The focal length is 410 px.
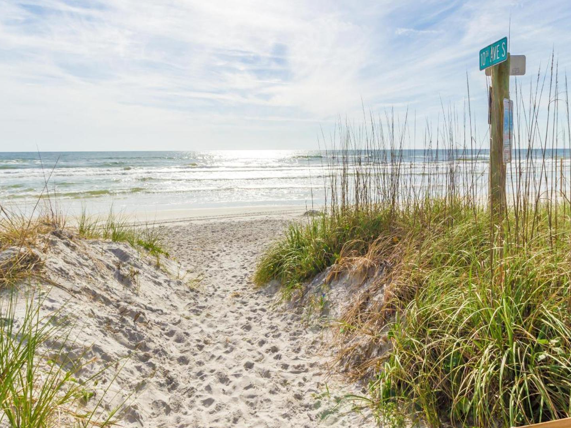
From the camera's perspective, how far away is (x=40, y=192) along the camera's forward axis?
17715 mm

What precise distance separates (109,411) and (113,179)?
21.9 meters

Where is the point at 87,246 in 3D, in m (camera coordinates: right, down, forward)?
(-2.22, 0.36, 4.76)

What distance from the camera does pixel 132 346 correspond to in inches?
142

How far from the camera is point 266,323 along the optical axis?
436 cm

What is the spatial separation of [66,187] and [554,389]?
20.8 metres

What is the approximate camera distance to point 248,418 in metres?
2.86

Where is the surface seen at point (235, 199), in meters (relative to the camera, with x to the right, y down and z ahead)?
(-2.01, -0.60, 16.71)

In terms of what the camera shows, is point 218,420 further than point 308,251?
No

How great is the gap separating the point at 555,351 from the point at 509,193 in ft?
8.40

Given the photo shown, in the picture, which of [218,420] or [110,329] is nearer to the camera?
[218,420]

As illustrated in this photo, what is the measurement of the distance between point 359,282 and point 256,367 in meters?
1.25

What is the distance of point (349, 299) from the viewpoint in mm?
3953

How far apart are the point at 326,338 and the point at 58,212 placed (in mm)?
3847

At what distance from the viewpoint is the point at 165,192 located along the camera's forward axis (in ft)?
60.1

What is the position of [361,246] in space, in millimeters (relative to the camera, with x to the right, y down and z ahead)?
(864, 363, 4576)

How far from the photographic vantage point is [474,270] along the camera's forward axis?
115 inches

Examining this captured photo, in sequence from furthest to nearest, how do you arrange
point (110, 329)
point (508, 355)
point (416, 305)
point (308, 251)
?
point (308, 251) > point (110, 329) > point (416, 305) > point (508, 355)

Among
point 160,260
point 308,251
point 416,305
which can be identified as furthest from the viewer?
point 160,260

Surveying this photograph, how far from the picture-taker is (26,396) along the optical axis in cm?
184

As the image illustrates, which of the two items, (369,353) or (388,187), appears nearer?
(369,353)

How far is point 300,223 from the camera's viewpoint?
612 centimetres

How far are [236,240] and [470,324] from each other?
21.5 ft
